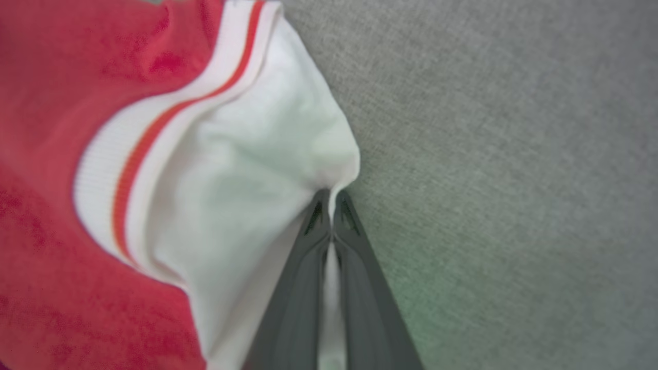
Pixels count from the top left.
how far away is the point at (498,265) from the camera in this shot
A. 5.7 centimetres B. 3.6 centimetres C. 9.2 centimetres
C. 9.2 centimetres
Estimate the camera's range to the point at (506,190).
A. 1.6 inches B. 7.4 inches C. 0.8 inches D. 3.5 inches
D. 3.5 inches
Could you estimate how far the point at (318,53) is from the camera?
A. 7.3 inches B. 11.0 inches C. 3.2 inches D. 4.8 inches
C. 3.2 inches
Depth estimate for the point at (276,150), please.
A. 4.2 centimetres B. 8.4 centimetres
B. 8.4 centimetres
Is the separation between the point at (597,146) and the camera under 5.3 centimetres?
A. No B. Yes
A. No
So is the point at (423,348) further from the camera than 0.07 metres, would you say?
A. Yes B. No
A. Yes
